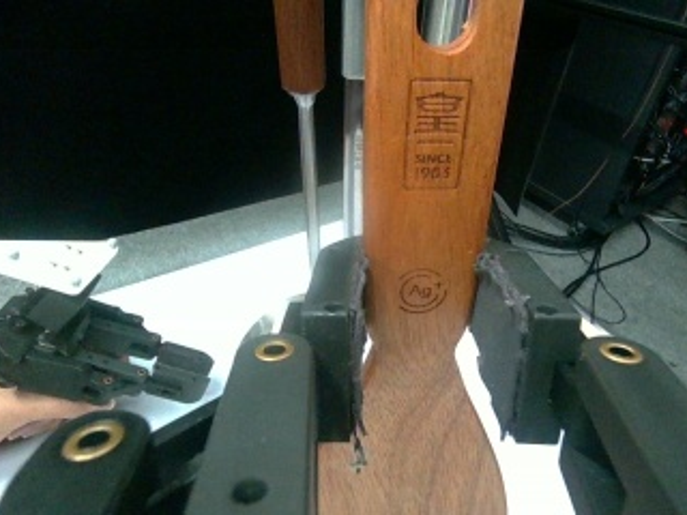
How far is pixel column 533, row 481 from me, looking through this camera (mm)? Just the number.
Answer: 343
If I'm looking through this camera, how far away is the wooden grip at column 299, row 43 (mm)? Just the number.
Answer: 169
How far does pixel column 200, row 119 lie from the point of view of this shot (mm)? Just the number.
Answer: 1259
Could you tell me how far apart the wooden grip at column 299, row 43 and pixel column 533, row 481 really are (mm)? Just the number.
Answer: 342
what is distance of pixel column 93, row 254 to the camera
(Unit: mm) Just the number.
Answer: 317
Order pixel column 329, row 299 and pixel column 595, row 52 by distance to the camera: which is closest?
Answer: pixel column 329, row 299
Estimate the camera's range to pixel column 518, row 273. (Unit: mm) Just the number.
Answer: 84
